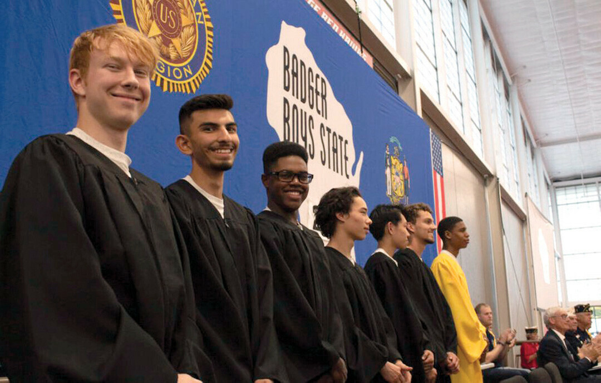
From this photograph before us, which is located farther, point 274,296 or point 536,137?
point 536,137

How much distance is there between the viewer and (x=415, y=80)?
8.71 meters

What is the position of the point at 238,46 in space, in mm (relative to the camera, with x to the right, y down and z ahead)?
(-385, -900, 3945)

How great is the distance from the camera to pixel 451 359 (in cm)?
405

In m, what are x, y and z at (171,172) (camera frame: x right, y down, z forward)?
(-0.65, -0.09, 3.18)

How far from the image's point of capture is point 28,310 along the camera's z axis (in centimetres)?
146

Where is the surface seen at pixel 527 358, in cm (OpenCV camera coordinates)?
(344, 253, 962)

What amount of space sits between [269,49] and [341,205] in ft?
4.55

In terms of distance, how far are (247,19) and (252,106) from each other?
1.83ft

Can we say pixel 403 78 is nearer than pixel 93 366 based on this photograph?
No

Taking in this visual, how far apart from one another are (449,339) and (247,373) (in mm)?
2395

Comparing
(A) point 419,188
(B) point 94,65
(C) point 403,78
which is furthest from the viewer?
(C) point 403,78

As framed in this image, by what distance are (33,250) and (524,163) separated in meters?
19.4

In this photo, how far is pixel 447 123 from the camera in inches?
421

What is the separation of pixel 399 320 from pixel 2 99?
96.5 inches

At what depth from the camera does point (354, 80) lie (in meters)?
5.86

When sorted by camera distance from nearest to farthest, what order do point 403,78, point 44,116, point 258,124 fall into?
point 44,116, point 258,124, point 403,78

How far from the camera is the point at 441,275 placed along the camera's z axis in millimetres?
4793

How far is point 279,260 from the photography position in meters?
2.66

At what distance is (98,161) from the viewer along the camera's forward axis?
5.88 ft

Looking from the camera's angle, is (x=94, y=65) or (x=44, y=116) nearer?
(x=94, y=65)

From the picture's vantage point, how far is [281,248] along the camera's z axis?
277 centimetres

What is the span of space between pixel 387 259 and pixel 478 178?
410 inches
